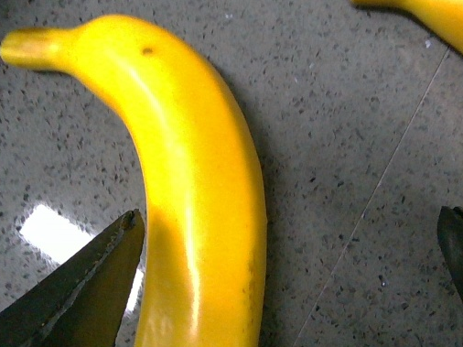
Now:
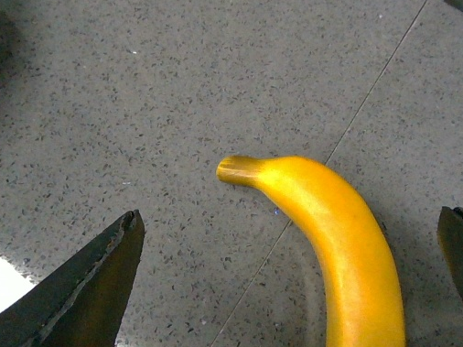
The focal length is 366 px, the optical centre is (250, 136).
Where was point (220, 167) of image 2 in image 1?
out of view
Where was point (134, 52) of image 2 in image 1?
out of view
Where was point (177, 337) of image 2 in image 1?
[325, 192]
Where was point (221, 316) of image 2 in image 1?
[377, 166]
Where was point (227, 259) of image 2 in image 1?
[374, 99]
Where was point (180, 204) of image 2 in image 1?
[303, 37]
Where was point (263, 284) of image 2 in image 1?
[423, 127]
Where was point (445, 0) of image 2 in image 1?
out of view
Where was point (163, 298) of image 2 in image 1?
[299, 147]
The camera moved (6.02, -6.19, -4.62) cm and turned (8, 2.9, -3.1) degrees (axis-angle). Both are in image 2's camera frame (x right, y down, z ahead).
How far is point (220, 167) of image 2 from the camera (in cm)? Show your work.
Same point in image 1: out of view, so can't triangulate
Depth ~ 21.9 cm
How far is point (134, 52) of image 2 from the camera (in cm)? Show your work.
Same point in image 1: out of view, so can't triangulate
Depth ~ 26.1 cm
